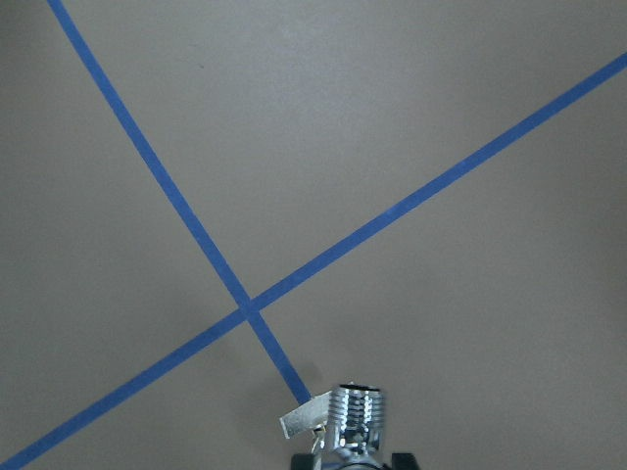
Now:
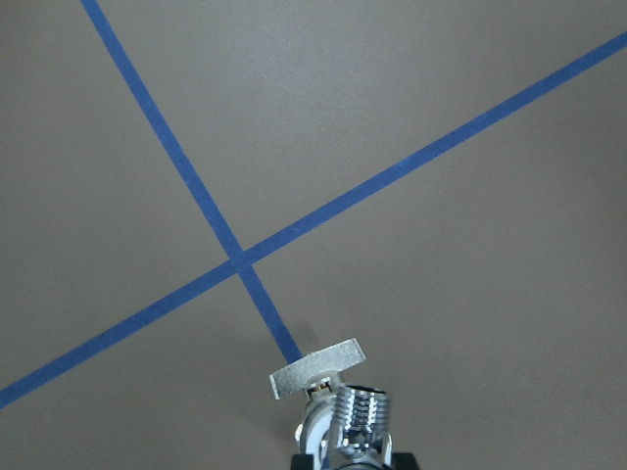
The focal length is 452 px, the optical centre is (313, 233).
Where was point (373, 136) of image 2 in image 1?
[363, 187]
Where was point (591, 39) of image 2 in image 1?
[560, 83]
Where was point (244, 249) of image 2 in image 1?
[252, 297]
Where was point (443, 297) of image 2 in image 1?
[433, 333]
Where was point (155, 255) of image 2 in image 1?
[172, 307]
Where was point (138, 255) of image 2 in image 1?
[157, 307]
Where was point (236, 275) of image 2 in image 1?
[246, 322]
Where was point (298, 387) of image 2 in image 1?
[305, 427]
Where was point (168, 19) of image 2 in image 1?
[172, 86]
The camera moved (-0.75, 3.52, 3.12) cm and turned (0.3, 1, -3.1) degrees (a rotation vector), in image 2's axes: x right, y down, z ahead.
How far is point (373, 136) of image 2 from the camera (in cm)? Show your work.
In image 1: (363, 187)
Lens distortion: small
Corrected for the turn = (363, 187) rotated by (-0.3, -1, 3.1) degrees = (357, 192)
Parallax in y = 192 − 136 = 56 px
Pixels from centre = 192 − 233 = -41 px
Depth = (focal length × move down − pixels from centre × move ahead) / parallax = (452 × 3.52 − (-41) × 3.12) / 56 = (1591.04 − (-127.92)) / 56 = 1718.96 / 56 = 30.7 cm
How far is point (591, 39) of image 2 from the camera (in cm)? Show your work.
In image 1: (560, 83)
Lens distortion: small
Corrected for the turn = (560, 83) rotated by (-0.3, -1, 3.1) degrees = (557, 100)
Parallax in y = 100 − 39 = 61 px
Pixels from centre = 100 − 233 = -133 px
Depth = (focal length × move down − pixels from centre × move ahead) / parallax = (452 × 3.52 − (-133) × 3.12) / 61 = (1591.04 − (-414.96)) / 61 = 2006 / 61 = 32.9 cm
